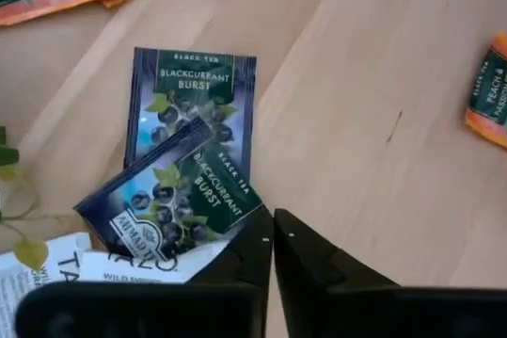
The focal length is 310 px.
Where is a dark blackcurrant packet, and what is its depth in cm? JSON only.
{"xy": [177, 202], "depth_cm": 14.8}
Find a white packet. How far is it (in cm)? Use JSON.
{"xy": [105, 266], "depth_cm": 14.1}
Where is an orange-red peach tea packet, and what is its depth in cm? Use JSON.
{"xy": [503, 111], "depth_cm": 17.7}
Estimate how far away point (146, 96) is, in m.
0.160
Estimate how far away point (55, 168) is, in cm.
15.3
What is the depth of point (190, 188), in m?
0.149
